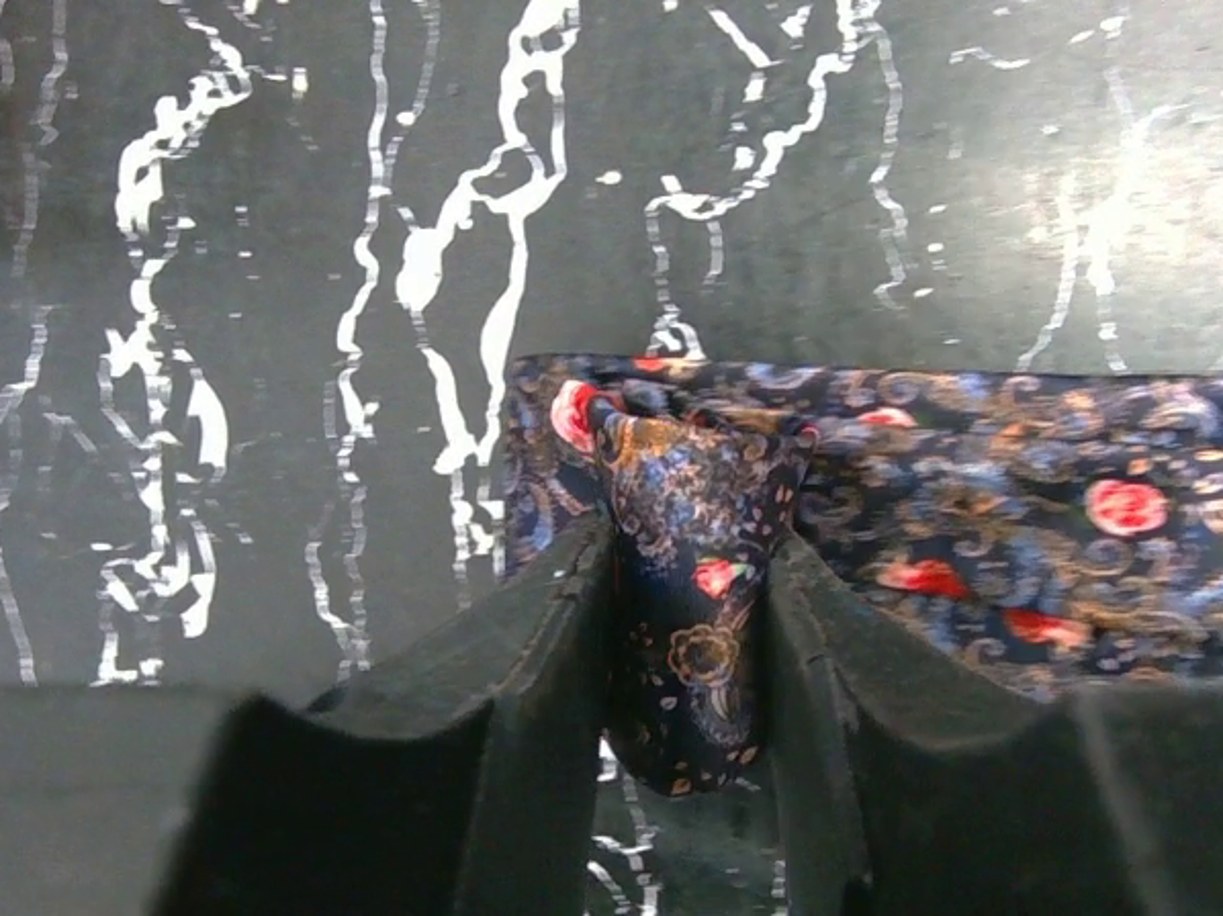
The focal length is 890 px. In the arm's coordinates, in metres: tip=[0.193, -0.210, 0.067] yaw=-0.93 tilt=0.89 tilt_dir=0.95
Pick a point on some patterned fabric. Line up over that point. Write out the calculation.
Patterned fabric: at (1179, 528)
Going straight down, the gripper lands at: (681, 538)
Gap right in the image ≈ 0.081 m
Gap up in the image ≈ 0.001 m
Image right, in the arm's axes = (cos(yaw), sin(yaw)) = (cos(-0.93), sin(-0.93)) = (0.598, -0.802)
Image up, in the arm's axes = (-sin(yaw), cos(yaw)) = (0.802, 0.598)
Move = gap right × image right + gap up × image up = 0.081 × (0.598, -0.802) + 0.001 × (0.802, 0.598) = (0.049, -0.064) m
Target = tip + move = (0.193, -0.210) + (0.049, -0.064) = (0.242, -0.274) m
Distance to move = √(0.049² + (-0.064)²) = 0.081 m
Lined up already (within 0.02 m)? 0.081 ≥ 0.02, so no
